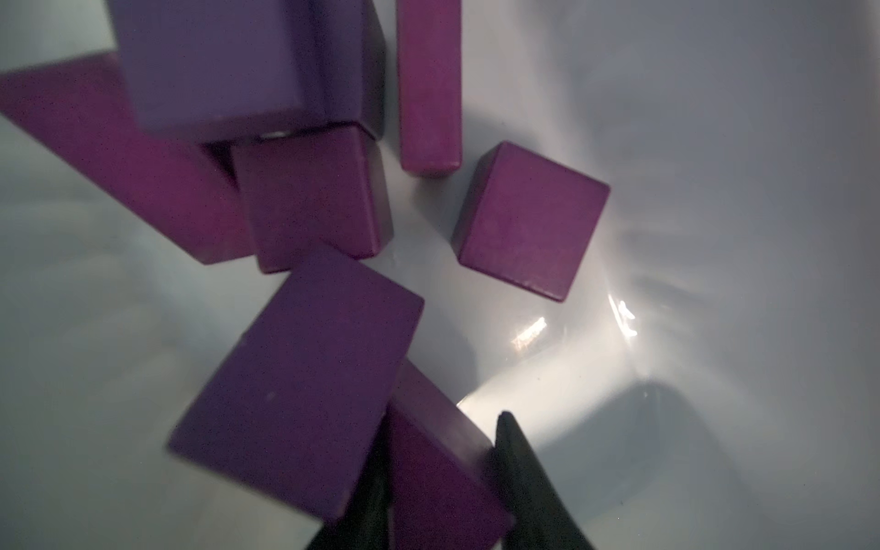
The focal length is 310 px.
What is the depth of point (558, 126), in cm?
9.7
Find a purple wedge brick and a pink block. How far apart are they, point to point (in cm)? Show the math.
Purple wedge brick: pixel (429, 19), depth ≈ 6.7 cm
Pink block: pixel (533, 205), depth ≈ 7.3 cm
Gap across the image ≈ 4.4 cm
Depth gap = 7.3 - 6.7 = 0.6 cm
Straight-line distance = √(gap across the image² + depth gap²) = √(4.4² + 0.6²) = 4.4 cm
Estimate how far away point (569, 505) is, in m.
0.12
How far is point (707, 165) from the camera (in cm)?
6.6
